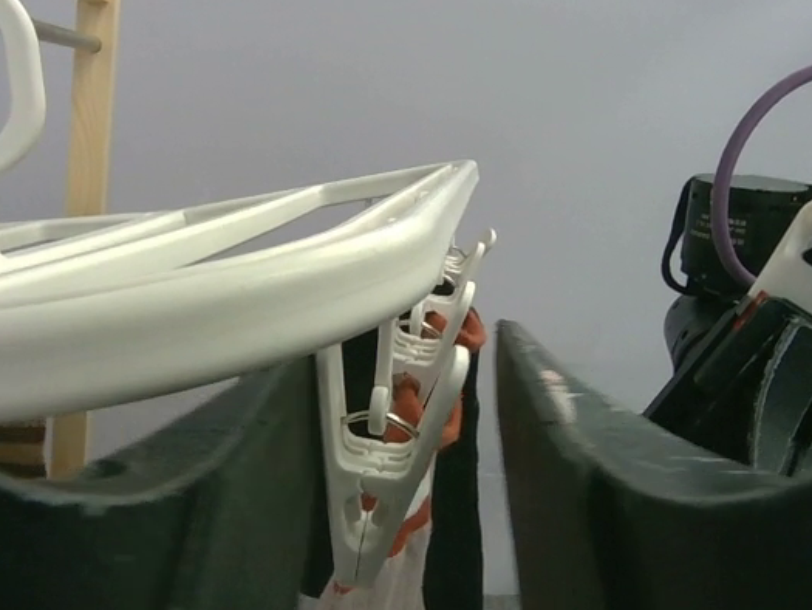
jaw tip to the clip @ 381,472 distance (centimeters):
3.1
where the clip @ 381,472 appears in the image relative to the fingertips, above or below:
below
